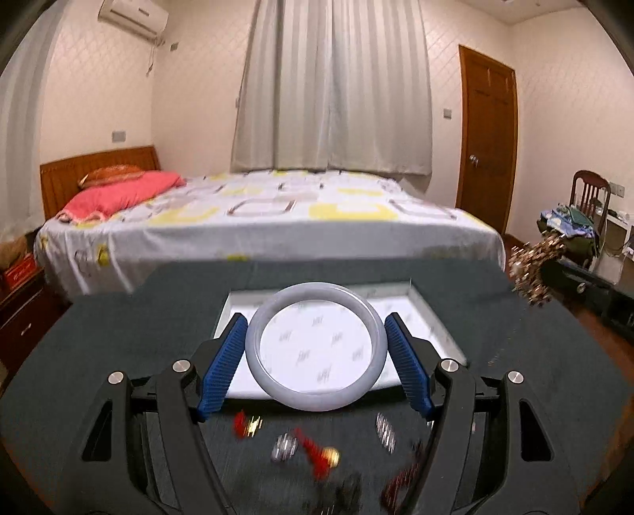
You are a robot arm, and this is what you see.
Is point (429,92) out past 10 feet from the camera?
No.
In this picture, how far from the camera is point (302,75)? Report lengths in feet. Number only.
5.1
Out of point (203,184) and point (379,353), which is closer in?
point (379,353)
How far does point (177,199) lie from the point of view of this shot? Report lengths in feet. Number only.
3.4
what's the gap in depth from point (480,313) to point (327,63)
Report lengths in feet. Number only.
3.7
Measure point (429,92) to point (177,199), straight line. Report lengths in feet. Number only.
6.8
